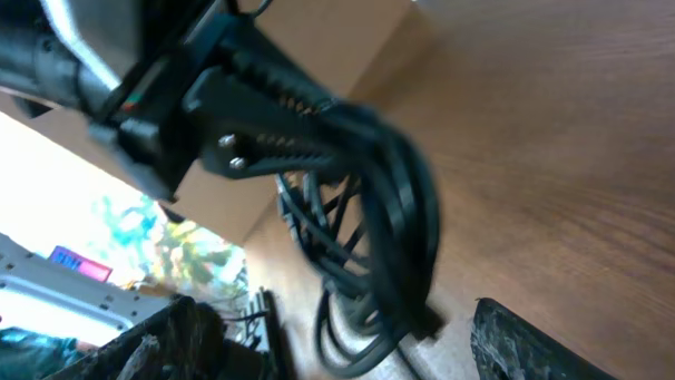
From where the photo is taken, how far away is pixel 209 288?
2782mm

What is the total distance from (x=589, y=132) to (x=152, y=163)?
34.1 centimetres

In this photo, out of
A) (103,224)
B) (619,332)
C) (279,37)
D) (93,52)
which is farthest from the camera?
(103,224)

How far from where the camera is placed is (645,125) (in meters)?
0.278

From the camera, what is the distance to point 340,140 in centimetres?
15.4

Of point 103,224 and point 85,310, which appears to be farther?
point 103,224

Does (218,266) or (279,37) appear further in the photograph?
(218,266)

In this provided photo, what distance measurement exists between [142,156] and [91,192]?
2697 millimetres

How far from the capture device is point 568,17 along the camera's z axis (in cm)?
42.1

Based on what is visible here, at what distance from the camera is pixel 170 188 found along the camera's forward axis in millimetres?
174

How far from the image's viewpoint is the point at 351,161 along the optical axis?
145mm

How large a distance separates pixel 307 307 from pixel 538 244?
0.339m

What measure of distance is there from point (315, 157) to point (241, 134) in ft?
0.110

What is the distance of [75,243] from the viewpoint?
7.852 ft

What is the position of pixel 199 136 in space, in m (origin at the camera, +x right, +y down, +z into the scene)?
(-0.061, -0.024, 0.159)

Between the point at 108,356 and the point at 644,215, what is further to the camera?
the point at 644,215

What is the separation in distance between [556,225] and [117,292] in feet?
1.449

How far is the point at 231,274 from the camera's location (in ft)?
9.191

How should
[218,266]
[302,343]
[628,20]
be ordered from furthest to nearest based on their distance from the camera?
1. [218,266]
2. [302,343]
3. [628,20]

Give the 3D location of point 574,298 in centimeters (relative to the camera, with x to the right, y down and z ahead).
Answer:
(16.5, 7.5, 25.0)

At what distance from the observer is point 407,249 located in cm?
12.3

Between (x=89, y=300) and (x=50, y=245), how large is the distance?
258.2 centimetres

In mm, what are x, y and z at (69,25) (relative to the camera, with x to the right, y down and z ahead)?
(-91, -56, 121)
